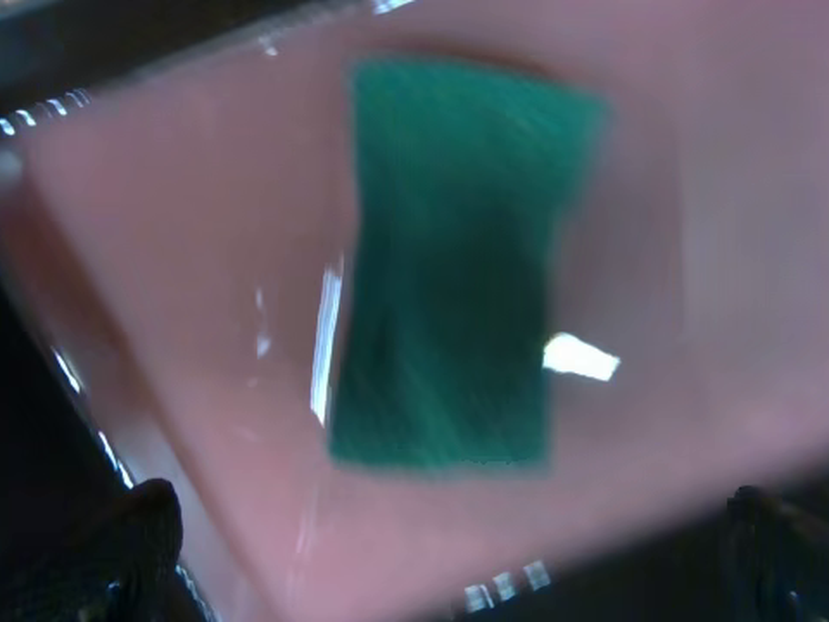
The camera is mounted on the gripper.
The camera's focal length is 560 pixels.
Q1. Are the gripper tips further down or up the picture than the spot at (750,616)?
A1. up

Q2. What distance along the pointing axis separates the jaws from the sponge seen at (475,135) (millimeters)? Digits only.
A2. 72

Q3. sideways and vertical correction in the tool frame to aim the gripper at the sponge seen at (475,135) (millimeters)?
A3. right 7 / up 51

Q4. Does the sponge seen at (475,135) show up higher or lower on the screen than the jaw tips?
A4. higher

